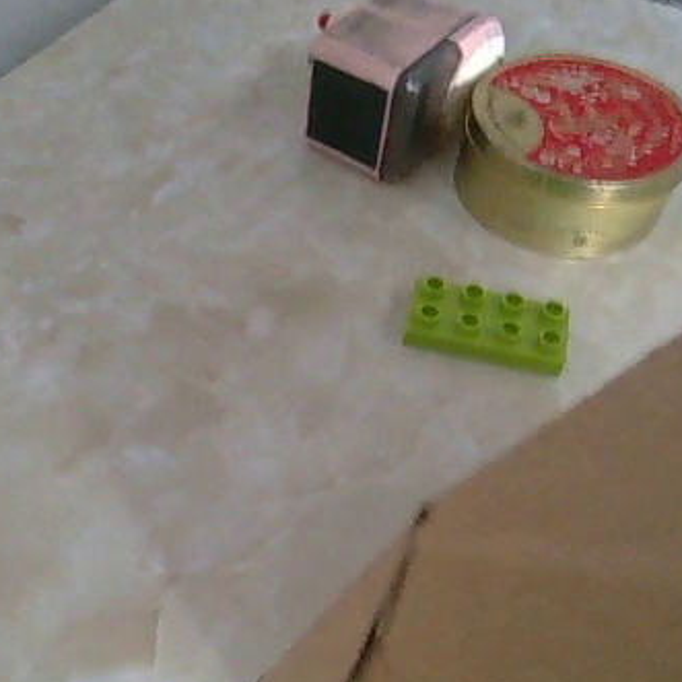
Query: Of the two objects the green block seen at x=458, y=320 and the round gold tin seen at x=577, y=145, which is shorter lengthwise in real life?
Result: The green block.
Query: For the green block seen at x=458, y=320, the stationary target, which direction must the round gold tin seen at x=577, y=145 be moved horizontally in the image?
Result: Left.
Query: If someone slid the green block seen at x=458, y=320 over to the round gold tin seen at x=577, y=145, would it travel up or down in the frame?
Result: Up.
